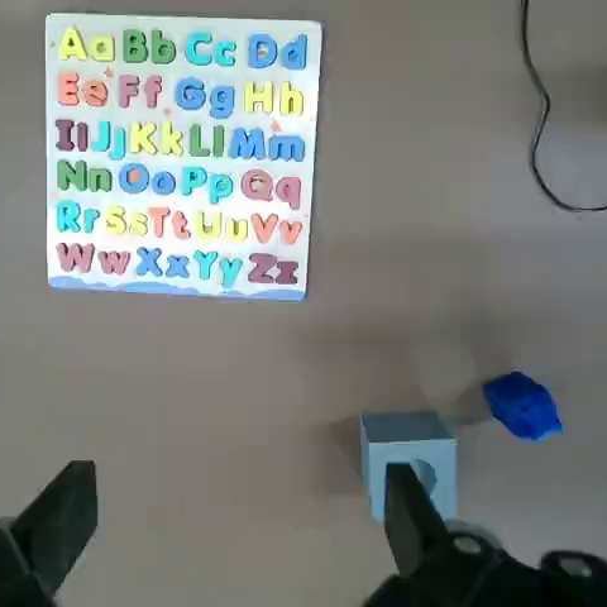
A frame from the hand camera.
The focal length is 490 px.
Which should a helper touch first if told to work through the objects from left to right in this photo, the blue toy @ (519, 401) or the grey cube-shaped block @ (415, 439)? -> The grey cube-shaped block.
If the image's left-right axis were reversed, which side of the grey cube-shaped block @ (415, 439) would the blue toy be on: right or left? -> Left.
